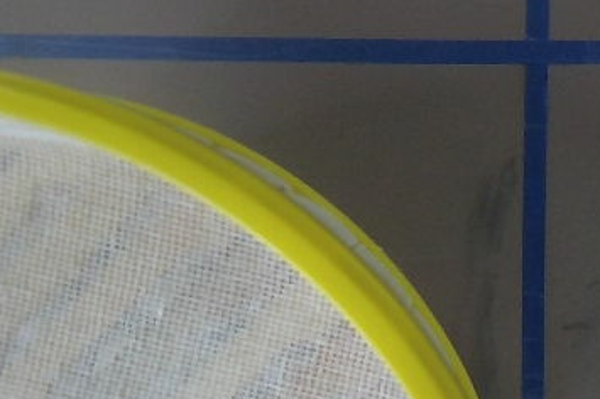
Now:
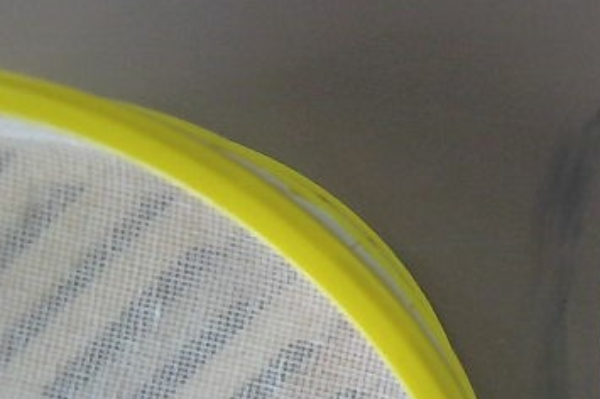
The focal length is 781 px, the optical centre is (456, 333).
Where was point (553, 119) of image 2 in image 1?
[478, 164]
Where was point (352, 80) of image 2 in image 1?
[328, 137]
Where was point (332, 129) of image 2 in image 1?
[314, 174]
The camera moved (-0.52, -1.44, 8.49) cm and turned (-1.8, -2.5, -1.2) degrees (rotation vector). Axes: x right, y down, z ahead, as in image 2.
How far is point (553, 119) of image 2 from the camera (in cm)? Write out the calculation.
Match in image 1: (478, 164)
Lens distortion: small
With the camera's turn undone = (478, 164) rotated by (1.8, 2.5, 1.2) degrees = (516, 139)
Parallax in x = 516 - 553 = -37 px
Pixels from centre = 516 - 456 = 60 px
Depth = (focal length × move right - pixels from centre × move ahead) / parallax = (781 × (-0.52) - 60 × 8.49) / (-37) = (-406.12 - 509.4) / (-37) = -915.52 / (-37) = 24.7 cm
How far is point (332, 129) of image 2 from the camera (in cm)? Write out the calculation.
Match in image 1: (314, 174)
Lens distortion: small
With the camera's turn undone = (314, 174) rotated by (1.8, 2.5, 1.2) degrees = (352, 147)
Parallax in x = 352 - 332 = 20 px
Pixels from centre = 352 - 456 = -104 px
Depth = (focal length × move right - pixels from centre × move ahead) / parallax = (781 × (-0.52) - (-104) × 8.49) / 20 = (-406.12 - (-882.96)) / 20 = 476.84 / 20 = 23.8 cm
